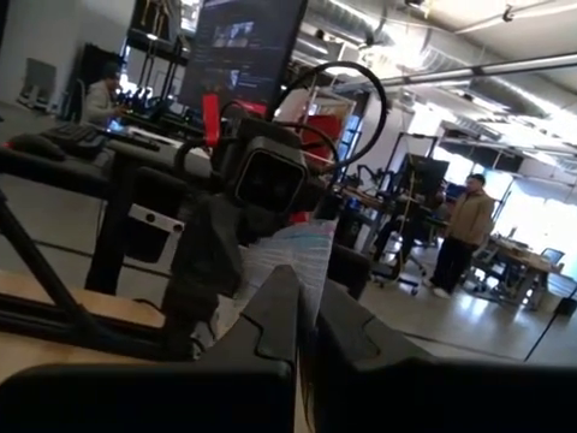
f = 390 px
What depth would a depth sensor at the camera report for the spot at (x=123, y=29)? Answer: 4.99 m
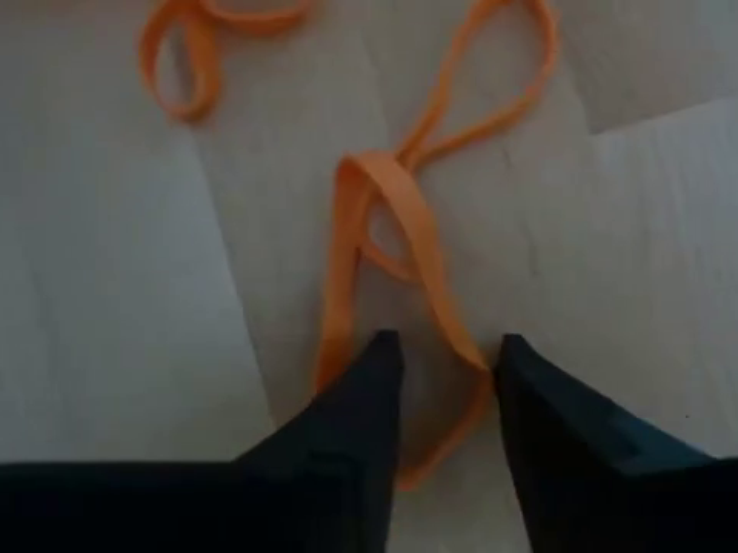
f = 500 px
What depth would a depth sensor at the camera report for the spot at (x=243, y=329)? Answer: 0.10 m
